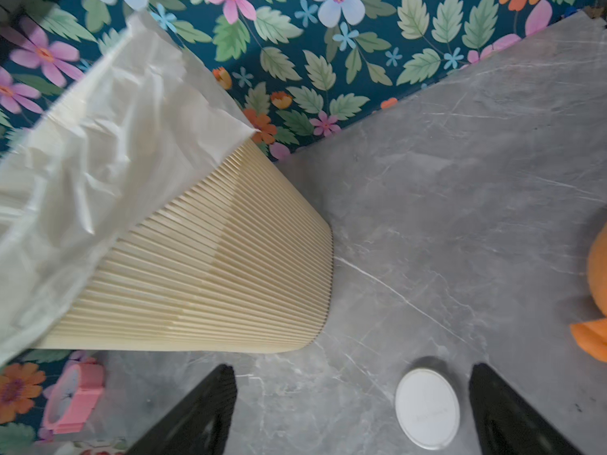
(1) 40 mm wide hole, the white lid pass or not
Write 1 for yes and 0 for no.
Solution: 0
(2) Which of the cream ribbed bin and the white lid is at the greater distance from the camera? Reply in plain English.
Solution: the white lid
